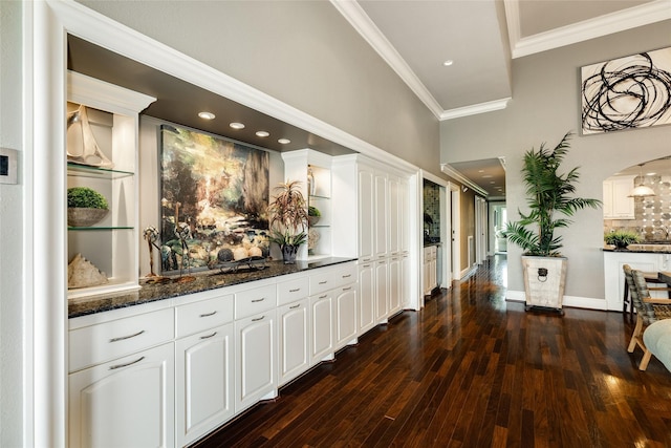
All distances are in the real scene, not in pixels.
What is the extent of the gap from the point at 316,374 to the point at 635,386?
264 centimetres

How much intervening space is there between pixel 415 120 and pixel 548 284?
133 inches

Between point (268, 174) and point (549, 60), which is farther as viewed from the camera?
point (549, 60)

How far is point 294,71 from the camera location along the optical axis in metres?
2.54

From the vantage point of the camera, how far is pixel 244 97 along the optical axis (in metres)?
2.07

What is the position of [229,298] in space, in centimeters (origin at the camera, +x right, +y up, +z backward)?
(-69, -49, -201)

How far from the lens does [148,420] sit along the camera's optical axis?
1577 millimetres

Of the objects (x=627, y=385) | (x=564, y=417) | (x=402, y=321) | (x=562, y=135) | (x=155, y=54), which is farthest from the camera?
(x=562, y=135)

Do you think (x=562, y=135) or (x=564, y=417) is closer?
(x=564, y=417)

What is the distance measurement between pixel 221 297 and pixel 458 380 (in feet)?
6.93

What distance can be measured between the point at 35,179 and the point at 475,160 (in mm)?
6212

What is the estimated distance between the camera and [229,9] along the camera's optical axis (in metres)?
2.00

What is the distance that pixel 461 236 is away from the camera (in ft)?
25.8

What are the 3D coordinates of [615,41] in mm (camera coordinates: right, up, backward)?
(4356, 2833, -4785)

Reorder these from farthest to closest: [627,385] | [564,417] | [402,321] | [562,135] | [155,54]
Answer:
[562,135], [402,321], [627,385], [564,417], [155,54]

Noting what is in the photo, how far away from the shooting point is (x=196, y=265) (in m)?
2.51

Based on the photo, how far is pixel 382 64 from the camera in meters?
4.01

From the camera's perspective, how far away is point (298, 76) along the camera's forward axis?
2.58 metres

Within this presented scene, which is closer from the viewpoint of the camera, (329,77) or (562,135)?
(329,77)

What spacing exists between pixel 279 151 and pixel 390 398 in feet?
8.36

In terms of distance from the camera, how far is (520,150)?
552 centimetres

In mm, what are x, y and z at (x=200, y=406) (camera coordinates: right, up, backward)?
(-801, -1085, -1832)

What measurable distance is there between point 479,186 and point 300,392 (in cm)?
859
